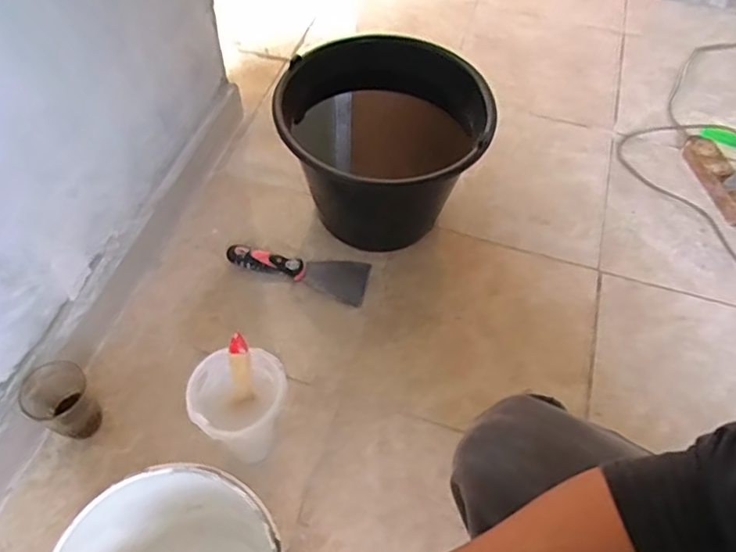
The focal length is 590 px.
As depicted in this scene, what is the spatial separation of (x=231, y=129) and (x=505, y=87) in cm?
46.7

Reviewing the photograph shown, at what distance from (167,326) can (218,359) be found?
0.650 feet

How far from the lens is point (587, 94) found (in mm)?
1023

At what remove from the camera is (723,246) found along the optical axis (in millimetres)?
863

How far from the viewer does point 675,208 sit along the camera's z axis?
0.897 metres

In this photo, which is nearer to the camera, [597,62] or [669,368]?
[669,368]

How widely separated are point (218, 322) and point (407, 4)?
755 mm

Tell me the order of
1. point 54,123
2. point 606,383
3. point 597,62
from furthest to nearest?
point 597,62, point 606,383, point 54,123

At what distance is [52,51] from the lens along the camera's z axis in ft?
1.858

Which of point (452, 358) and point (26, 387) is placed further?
point (452, 358)

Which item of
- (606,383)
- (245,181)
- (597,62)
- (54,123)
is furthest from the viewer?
(597,62)

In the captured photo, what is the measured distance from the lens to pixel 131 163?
0.727m

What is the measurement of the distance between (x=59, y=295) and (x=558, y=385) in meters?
0.602

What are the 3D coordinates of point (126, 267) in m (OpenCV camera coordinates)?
(-0.319, -0.011, 0.778)

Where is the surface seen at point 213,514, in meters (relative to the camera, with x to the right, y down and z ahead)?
(-0.166, 0.257, 0.633)

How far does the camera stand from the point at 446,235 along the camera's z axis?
0.865 m

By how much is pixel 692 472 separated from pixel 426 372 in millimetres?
429

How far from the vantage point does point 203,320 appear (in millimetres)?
754

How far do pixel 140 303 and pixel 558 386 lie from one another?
54.7 cm

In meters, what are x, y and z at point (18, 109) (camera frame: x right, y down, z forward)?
(-0.323, -0.154, 0.544)

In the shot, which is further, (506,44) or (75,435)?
(506,44)

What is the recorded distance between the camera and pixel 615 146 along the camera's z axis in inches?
38.08

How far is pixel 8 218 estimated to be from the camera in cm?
55.3
